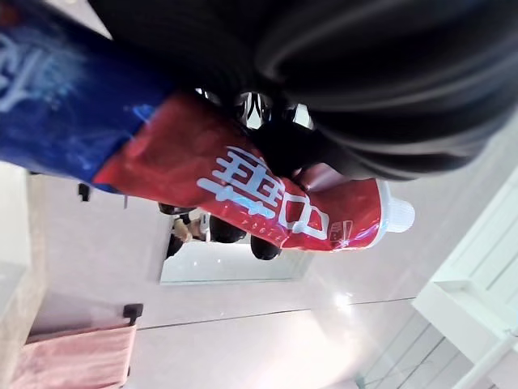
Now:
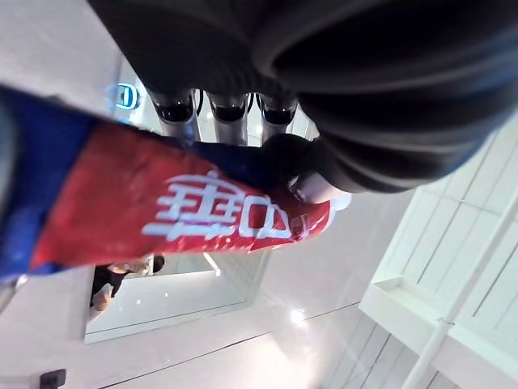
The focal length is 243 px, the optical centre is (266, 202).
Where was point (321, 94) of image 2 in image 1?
on the gripper
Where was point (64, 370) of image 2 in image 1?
[142, 305]
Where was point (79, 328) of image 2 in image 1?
[157, 272]
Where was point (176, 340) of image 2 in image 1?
[229, 298]
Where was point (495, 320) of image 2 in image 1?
out of view
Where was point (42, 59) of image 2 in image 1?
hidden
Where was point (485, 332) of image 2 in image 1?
out of view
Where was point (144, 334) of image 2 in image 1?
[205, 287]
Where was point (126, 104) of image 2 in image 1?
hidden
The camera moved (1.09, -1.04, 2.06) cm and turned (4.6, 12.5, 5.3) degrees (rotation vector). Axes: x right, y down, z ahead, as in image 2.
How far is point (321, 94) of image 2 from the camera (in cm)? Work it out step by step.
Match in image 1: it moves with the camera, so can't triangulate
Depth by eye: about 6.0 cm
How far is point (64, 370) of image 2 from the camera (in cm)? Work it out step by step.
Match in image 1: (142, 305)
Lens distortion: small
Without the rotation = (142, 305) rotated by (-4.6, -12.5, -5.3) degrees = (71, 363)
Disparity in x = 71 - 64 = 7 px, too small to triangulate
Depth by eye: about 58.2 cm
